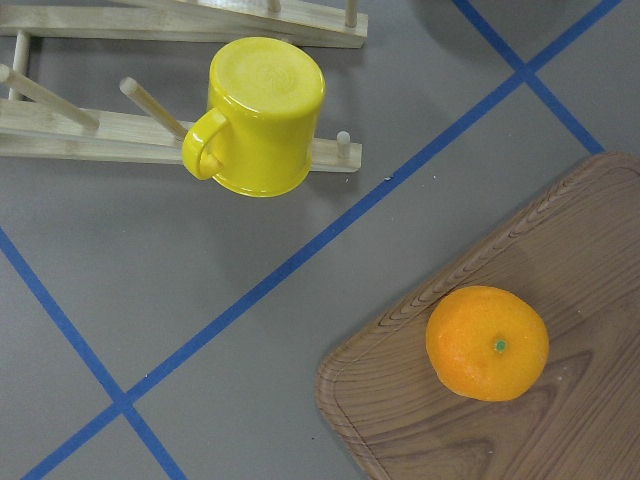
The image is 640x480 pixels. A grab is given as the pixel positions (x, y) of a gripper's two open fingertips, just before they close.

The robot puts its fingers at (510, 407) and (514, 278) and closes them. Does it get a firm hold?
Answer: Yes

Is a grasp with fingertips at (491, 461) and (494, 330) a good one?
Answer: No

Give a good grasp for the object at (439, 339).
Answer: [[455, 406], [505, 279]]

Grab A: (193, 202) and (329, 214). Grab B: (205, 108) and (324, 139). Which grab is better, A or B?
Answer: B

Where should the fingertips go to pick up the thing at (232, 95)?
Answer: [[199, 97], [329, 144]]

